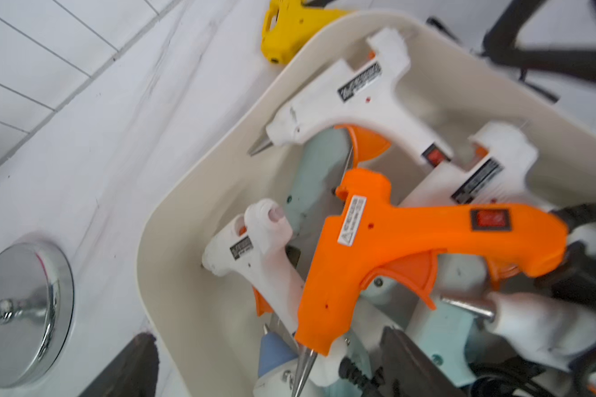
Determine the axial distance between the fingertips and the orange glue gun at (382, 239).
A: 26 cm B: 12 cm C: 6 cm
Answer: C
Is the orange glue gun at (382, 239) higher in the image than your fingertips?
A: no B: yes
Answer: B
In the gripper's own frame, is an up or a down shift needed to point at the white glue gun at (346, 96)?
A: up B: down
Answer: A
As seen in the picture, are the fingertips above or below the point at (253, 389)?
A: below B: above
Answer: B
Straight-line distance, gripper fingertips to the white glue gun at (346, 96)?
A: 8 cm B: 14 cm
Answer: B
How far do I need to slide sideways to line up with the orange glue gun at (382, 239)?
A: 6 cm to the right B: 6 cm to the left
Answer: A
